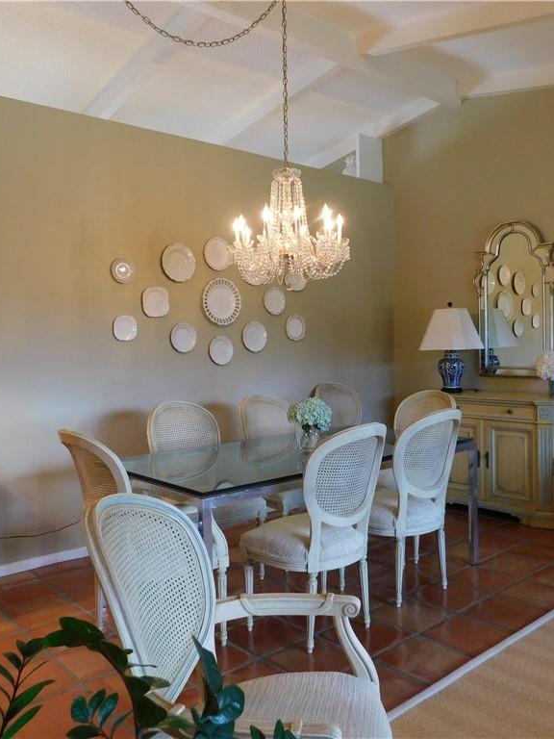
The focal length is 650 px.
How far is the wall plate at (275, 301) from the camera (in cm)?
497.7
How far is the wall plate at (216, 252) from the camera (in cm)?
460.7
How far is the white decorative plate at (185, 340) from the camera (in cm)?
444.8
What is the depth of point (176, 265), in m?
4.382
